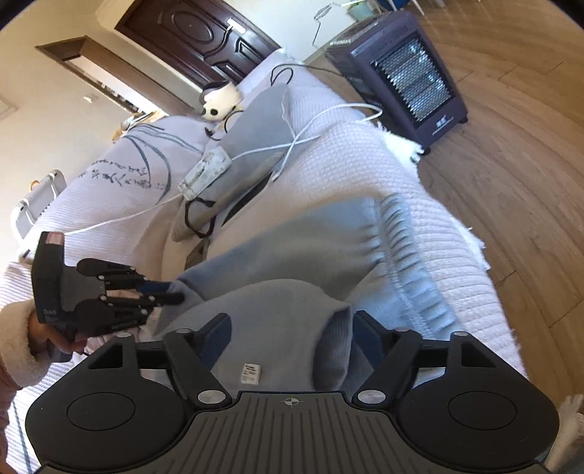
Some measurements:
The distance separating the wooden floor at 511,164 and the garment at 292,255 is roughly 0.681 meters.
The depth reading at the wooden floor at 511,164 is 0.522 meters.
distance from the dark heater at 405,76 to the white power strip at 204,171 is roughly 0.593 meters
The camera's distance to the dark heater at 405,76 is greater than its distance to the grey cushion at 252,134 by 0.111 meters.
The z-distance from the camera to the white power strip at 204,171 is 0.518 meters.
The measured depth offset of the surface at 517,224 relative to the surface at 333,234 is 0.234 meters.
